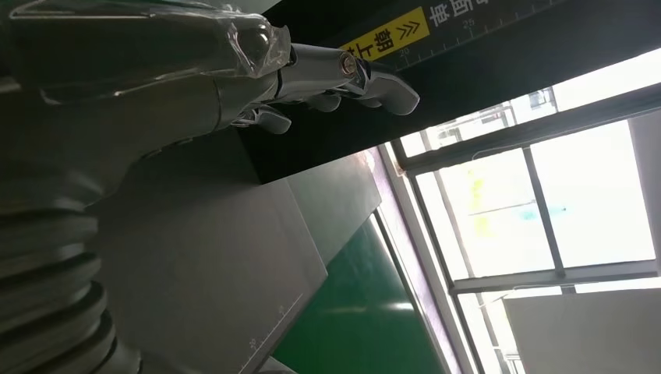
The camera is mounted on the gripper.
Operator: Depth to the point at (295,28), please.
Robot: ~270 mm
